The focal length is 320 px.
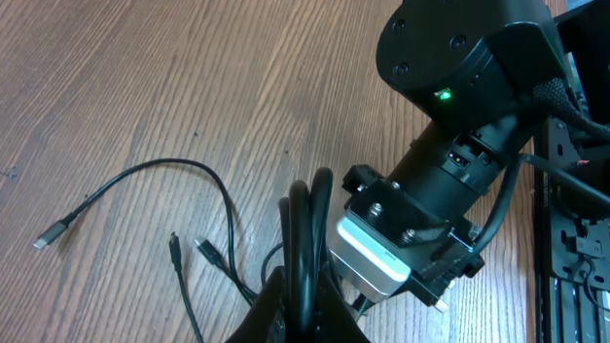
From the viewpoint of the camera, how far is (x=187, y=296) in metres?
0.308

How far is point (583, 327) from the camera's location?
0.318 meters

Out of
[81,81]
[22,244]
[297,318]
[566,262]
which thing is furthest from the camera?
[81,81]

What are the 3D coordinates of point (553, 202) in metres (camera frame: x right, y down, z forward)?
(0.284, 0.036, 0.358)

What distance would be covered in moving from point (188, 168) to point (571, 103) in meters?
0.331

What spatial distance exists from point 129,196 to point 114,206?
1.8 centimetres

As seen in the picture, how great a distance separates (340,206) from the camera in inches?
14.06

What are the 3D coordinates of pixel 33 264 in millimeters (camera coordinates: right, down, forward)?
(-263, 90, 303)

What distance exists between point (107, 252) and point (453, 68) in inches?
13.42

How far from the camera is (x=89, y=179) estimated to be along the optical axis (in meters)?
0.337

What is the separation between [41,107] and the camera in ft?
1.177

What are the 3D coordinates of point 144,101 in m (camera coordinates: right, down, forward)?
(-0.192, -0.084, 0.376)

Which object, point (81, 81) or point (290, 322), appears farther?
point (81, 81)

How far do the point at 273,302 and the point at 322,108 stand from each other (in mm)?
348

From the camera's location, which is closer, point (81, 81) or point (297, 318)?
point (297, 318)

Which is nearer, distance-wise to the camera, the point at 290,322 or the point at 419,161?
the point at 290,322

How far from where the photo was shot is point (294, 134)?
38.3cm

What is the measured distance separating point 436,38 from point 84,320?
36.4 centimetres

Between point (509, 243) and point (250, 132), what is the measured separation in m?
0.330

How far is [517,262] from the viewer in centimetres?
35.7

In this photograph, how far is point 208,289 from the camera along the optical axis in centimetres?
31.3

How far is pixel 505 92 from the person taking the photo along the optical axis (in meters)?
0.157

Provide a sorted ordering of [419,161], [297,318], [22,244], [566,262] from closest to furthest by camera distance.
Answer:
[297,318], [419,161], [22,244], [566,262]
